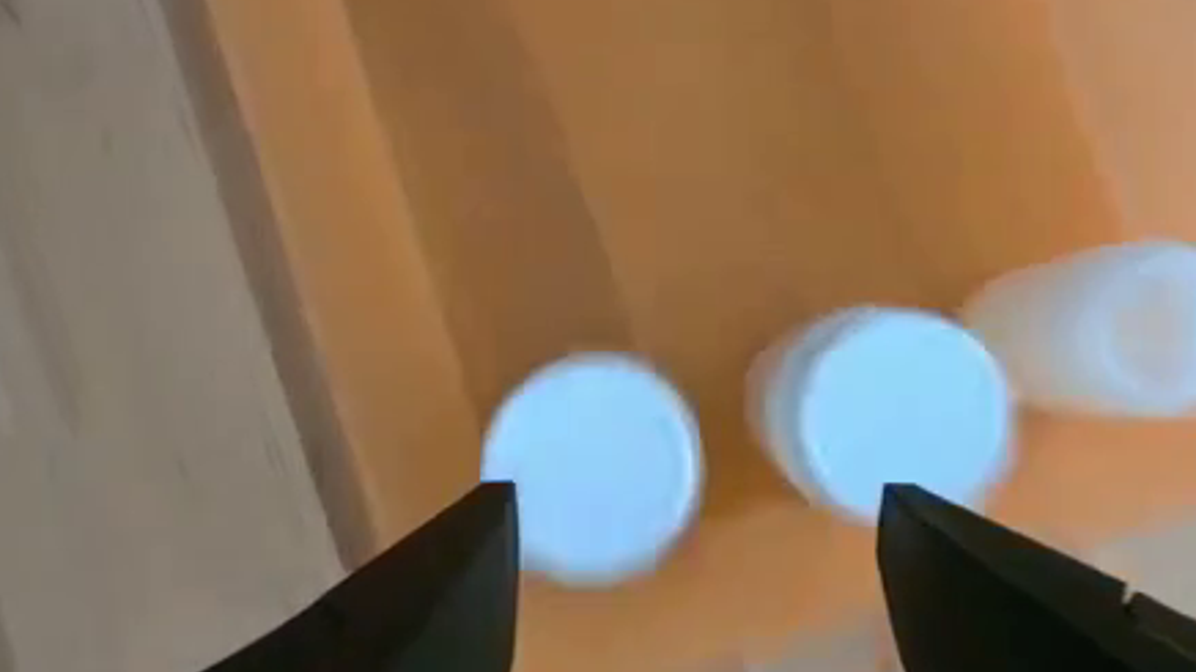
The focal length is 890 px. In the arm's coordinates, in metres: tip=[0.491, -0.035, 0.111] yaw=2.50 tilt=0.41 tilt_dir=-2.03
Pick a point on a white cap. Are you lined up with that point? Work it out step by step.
White cap: pixel (591, 440)
Where the gripper would land: (706, 491)
Gap right in the image ≈ -0.018 m
Gap up in the image ≈ 0.009 m
Image right, in the arm's axes = (cos(yaw), sin(yaw)) = (cos(2.50), sin(2.50)) = (-0.801, 0.598)
Image up, in the arm's axes = (-sin(yaw), cos(yaw)) = (-0.598, -0.801)
Move = gap right × image right + gap up × image up = -0.018 × (-0.801, 0.598) + 0.009 × (-0.598, -0.801) = (0.009, -0.018) m
Target = tip + move = (0.491, -0.035) + (0.009, -0.018) = (0.500, -0.053) m
Distance to move = √(0.009² + (-0.018)²) = 0.02012 m
Lined up (within 0.02 m)? 0.02012 ≥ 0.02, so no
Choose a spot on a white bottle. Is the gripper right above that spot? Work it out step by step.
White bottle: pixel (1115, 325)
Where the gripper would land: (706, 491)
Gap right in the image ≈ 0.070 m
Gap up in the image ≈ 0.028 m
Image right, in the arm's axes = (cos(yaw), sin(yaw)) = (cos(2.50), sin(2.50)) = (-0.801, 0.598)
Image up, in the arm's axes = (-sin(yaw), cos(yaw)) = (-0.598, -0.801)
Move = gap right × image right + gap up × image up = 0.070 × (-0.801, 0.598) + 0.028 × (-0.598, -0.801) = (-0.073, 0.019) m
Target = tip + move = (0.491, -0.035) + (-0.073, 0.019) = (0.418, -0.016) m
Distance to move = √((-0.073)² + 0.019²) = 0.075 m
Lined up (within 0.02 m)? 0.075 ≥ 0.02, so no
